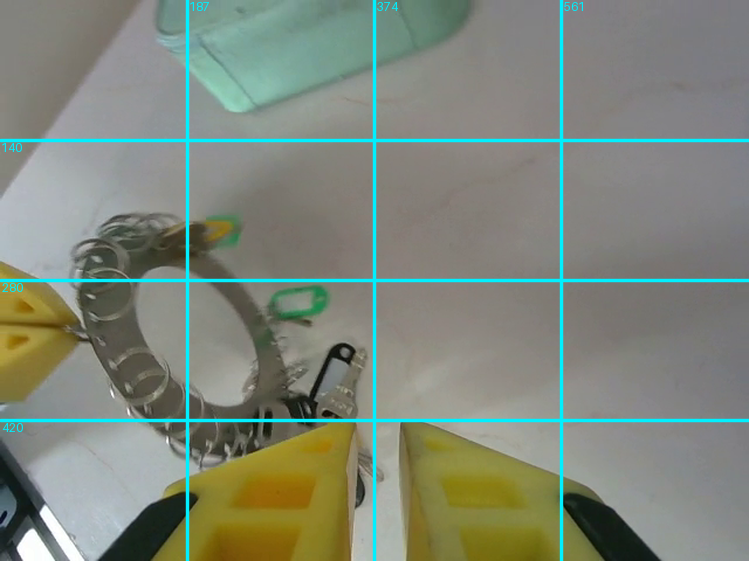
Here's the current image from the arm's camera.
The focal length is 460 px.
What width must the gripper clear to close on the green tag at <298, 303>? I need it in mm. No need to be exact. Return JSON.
{"answer_mm": 24}
